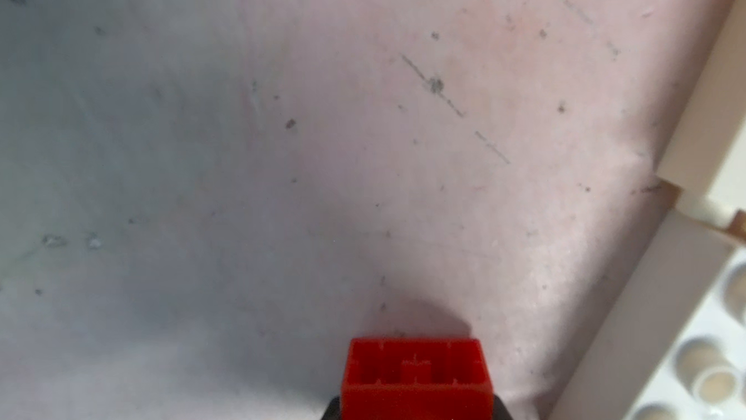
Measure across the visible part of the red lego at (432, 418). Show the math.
Actual span ≈ 3.0 cm
Edge pixels: (341, 418), (490, 418)
Span in pixels = 490 - 341 = 149 px
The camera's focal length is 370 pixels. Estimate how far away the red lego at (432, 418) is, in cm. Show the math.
Distance from the camera = focal length * actual span / span in pixels = 370 * 3.0 / 149 = 7.4 cm
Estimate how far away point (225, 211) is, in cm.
8.1
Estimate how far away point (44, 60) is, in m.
0.07
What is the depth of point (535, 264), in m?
0.09
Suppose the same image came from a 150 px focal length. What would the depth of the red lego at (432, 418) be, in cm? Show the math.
Distance from the camera = focal length * actual span / span in pixels = 150 * 3.0 / 149 = 3.0 cm
